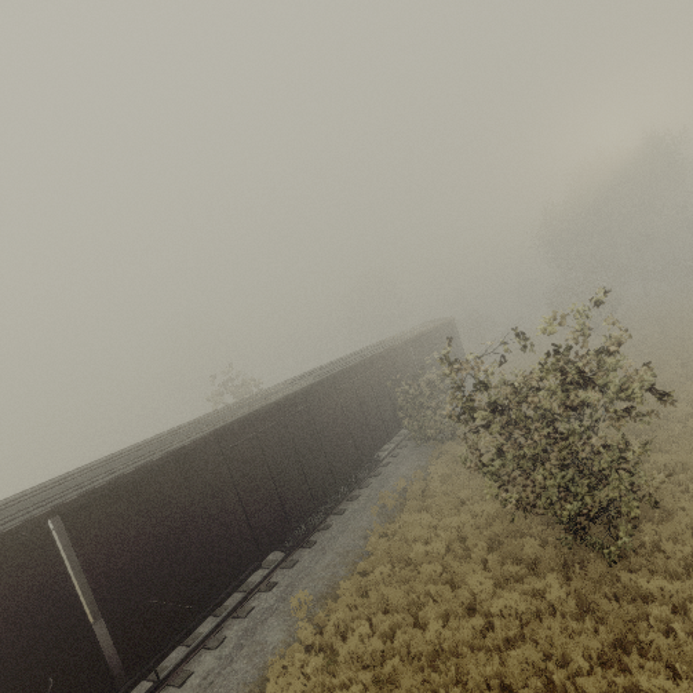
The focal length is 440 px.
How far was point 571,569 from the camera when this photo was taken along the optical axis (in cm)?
917

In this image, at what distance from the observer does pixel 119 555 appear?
823cm

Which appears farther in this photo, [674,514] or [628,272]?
[628,272]

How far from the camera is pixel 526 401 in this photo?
9.36 m

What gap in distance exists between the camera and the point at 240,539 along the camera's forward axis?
10678mm

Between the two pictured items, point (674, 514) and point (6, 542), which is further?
point (674, 514)

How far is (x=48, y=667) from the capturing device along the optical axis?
22.5ft

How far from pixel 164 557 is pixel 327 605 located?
4.39 meters

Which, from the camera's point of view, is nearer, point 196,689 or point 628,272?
point 196,689

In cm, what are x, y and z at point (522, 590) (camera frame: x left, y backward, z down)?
(-384, -914, 535)

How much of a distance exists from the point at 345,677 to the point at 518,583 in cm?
413

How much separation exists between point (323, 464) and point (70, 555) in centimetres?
712

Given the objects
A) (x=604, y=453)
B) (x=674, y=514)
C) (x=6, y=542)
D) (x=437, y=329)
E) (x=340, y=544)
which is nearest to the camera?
(x=6, y=542)

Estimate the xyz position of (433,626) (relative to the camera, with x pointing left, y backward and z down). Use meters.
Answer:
(-1.75, -8.45, 5.68)

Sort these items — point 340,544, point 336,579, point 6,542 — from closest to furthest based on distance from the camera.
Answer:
point 6,542 → point 336,579 → point 340,544

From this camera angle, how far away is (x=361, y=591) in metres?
10.8

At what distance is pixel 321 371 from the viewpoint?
55.7ft

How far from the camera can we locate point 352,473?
15.5 m

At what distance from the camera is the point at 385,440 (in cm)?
1813
